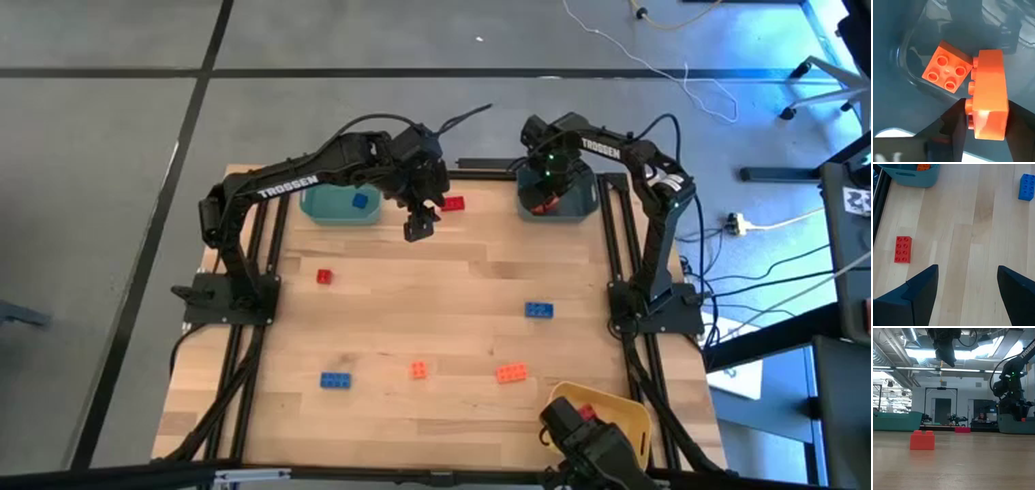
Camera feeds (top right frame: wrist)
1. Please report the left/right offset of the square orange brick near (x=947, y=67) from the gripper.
From here, 2.9 cm left.
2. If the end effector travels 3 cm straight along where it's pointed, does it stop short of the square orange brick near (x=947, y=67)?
No.
